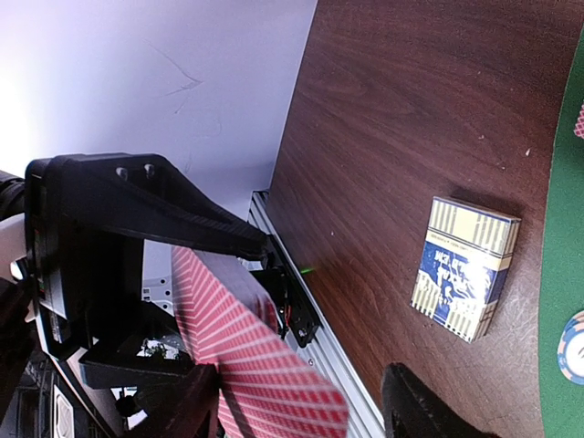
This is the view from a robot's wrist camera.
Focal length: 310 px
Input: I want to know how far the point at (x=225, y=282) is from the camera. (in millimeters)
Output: Around 89 millimeters.
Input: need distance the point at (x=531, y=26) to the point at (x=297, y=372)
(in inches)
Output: Around 9.4 inches, point to point.
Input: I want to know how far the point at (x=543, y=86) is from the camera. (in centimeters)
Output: It's roughly 14.2 centimeters from the lens.
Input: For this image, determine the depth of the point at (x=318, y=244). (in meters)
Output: Maybe 0.405 meters.
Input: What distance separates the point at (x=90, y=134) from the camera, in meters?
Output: About 0.435 meters.
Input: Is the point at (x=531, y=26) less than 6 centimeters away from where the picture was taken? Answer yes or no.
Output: No.
